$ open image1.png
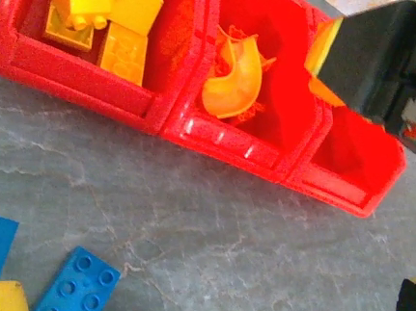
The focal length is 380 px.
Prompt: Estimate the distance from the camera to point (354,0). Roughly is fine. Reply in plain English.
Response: The depth of point (354,0) is 63 cm.

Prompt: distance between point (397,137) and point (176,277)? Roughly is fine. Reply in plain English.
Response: The real-world distance between point (397,137) and point (176,277) is approximately 18 cm.

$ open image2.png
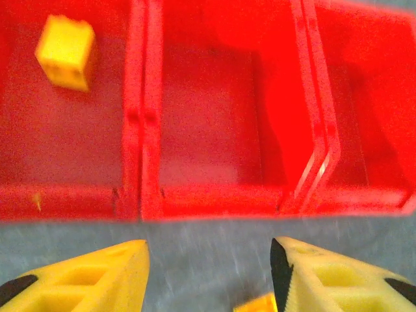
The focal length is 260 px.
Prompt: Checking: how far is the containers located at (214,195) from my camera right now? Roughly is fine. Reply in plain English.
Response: The containers located at (214,195) have a depth from the camera of 18 cm.

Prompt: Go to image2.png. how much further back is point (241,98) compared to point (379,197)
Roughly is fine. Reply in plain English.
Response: The extra depth of point (241,98) over point (379,197) is 4 cm.

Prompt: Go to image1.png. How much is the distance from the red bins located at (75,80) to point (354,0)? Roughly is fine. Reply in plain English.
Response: Measured point to point, the red bins located at (75,80) and point (354,0) are 54 cm apart.

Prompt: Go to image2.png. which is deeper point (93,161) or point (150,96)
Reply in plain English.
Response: Of point (93,161) and point (150,96), the one farther from the camera is point (93,161).

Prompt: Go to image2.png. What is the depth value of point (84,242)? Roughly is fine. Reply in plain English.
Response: The distance between the camera and point (84,242) comes out to 19 cm.

